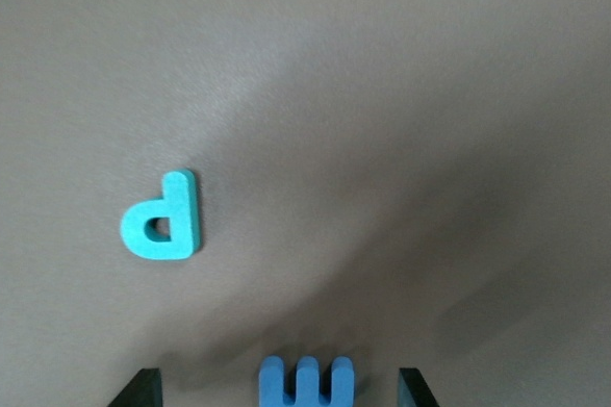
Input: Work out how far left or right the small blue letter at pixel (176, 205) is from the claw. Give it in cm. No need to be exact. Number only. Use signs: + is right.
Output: -3
